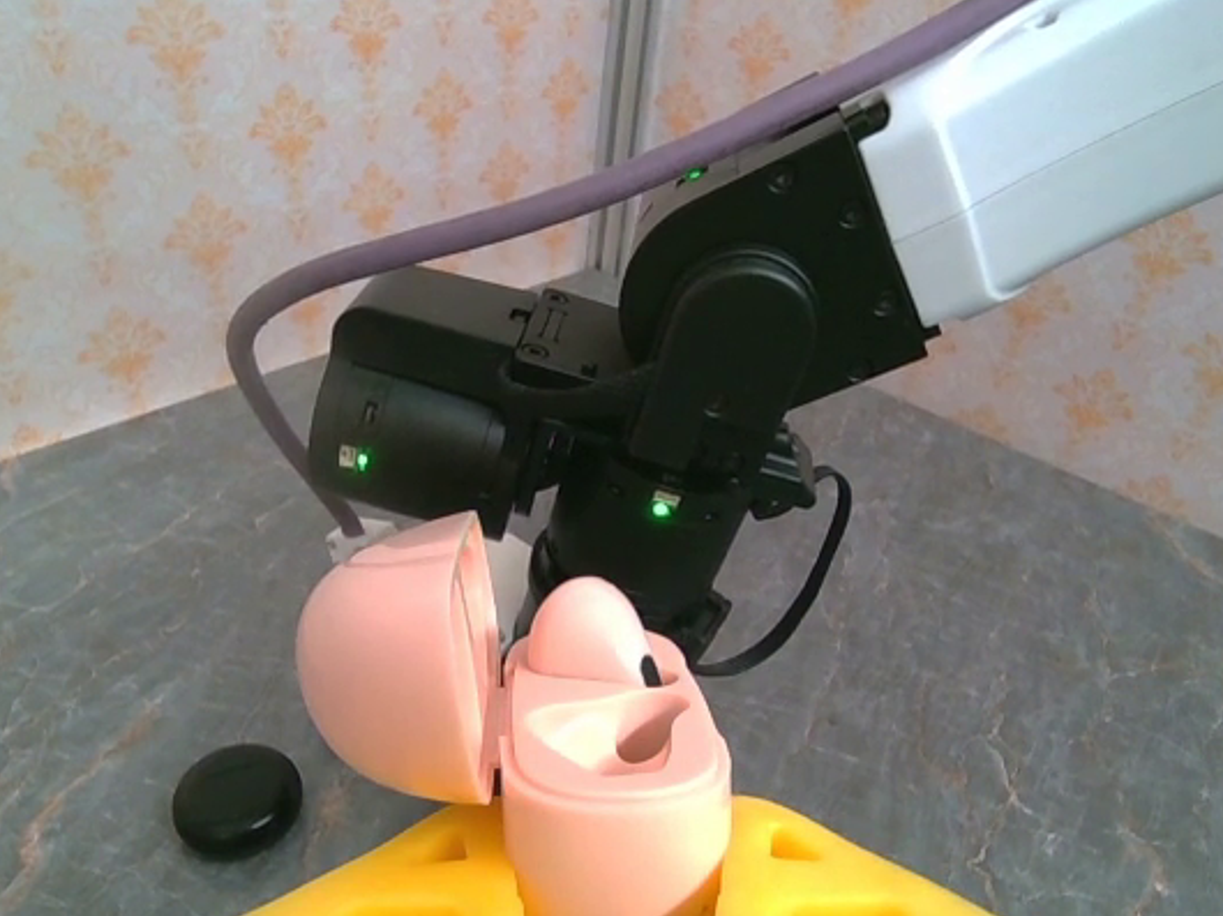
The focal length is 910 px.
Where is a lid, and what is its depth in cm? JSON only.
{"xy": [398, 628], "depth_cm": 7.2}
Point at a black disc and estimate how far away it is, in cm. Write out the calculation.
Pixel: (238, 797)
Edges: (174, 801), (301, 801)
Size in the image = 301 − 174 = 127 px
Actual size ≈ 4.8 cm
Distance from the camera = focal length × actual size ÷ size in the image = 910 × 4.8 ÷ 127 = 34.4 cm
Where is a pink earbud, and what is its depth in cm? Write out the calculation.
Pixel: (587, 635)
Edges: (533, 622), (645, 635)
Size in the image = √((645 − 533)² + (635 − 622)²) = 113 px
Actual size ≈ 1.2 cm
Distance from the camera = focal length × actual size ÷ size in the image = 910 × 1.2 ÷ 113 = 9.7 cm
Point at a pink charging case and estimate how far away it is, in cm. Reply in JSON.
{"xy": [578, 852], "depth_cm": 7.1}
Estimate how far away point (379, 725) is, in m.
0.073
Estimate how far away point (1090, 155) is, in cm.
18.9
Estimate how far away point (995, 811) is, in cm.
41.6
